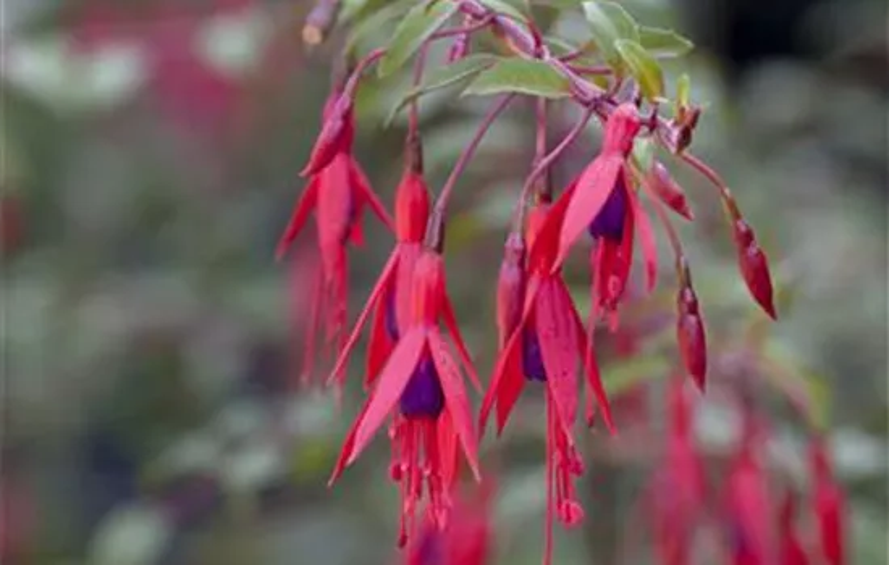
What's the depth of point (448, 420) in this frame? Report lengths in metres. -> 0.496 m.
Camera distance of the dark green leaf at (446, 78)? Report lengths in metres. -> 0.515 m.
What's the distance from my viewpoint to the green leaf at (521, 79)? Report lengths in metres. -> 0.501 m.
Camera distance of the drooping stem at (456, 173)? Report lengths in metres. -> 0.502 m.
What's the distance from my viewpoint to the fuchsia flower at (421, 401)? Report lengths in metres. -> 0.492 m.
